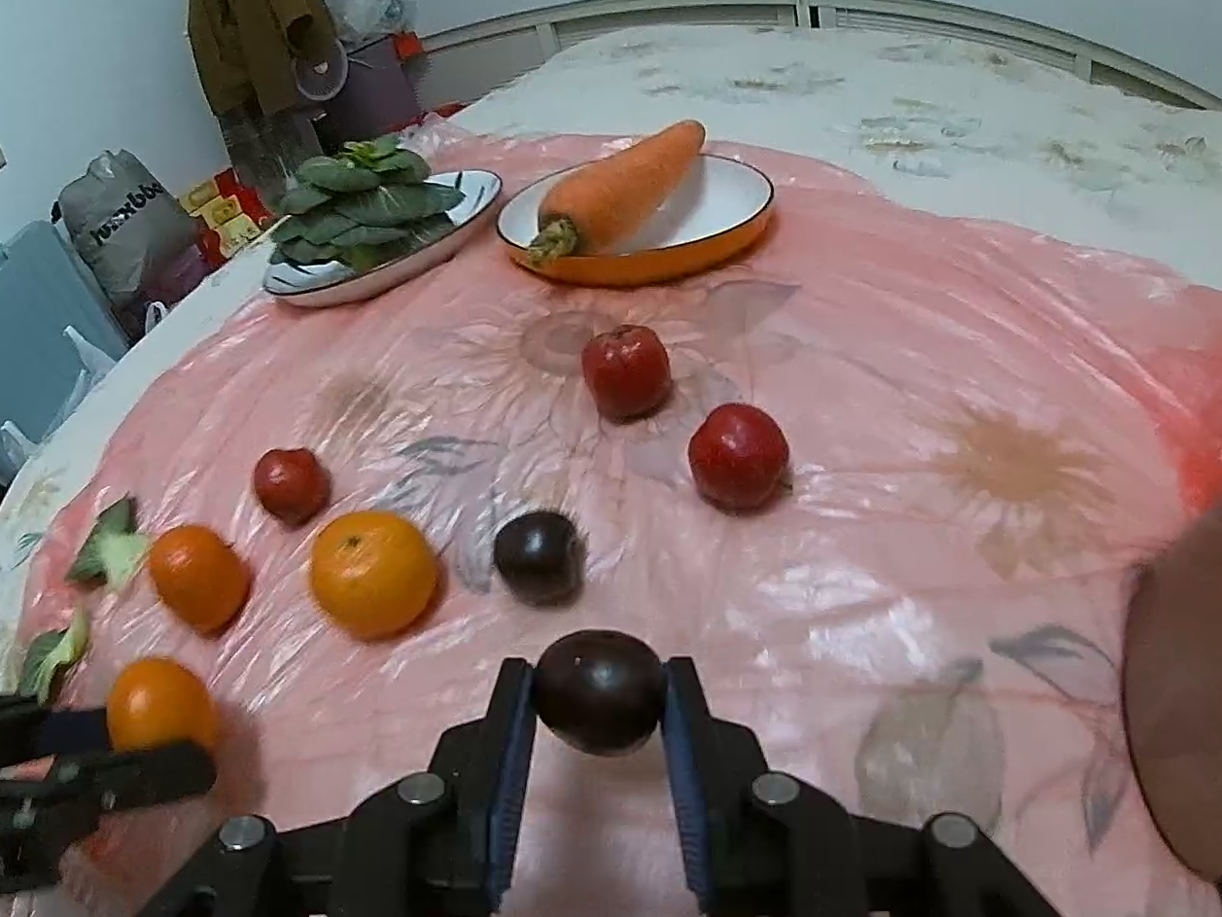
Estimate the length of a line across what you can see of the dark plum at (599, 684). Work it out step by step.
Real span ≈ 2.5 cm
Edges: (596, 755), (602, 630)
Span in the image = √((602 − 596)² + (755 − 630)²) = 125 px
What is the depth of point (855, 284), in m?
0.259
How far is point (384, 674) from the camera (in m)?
0.180
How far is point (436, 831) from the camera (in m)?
0.073
